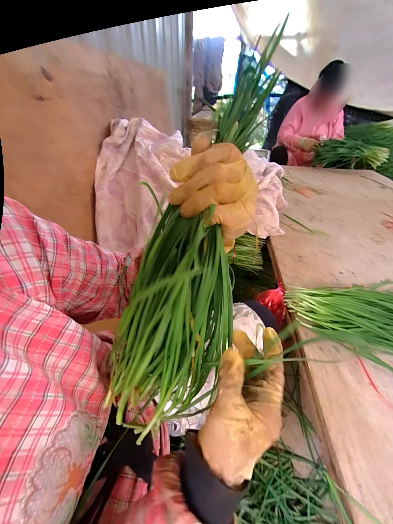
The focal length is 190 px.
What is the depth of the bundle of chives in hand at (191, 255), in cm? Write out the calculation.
Endpoints: (285, 18), (142, 442)
Actual size ≈ 48.3 cm
Size in the image = √((285 − 142)² + (442 − 18)²) = 447 px
Depth = focal length × actual size ÷ size in the image = 190 × 48.3 ÷ 447 = 20.5 cm
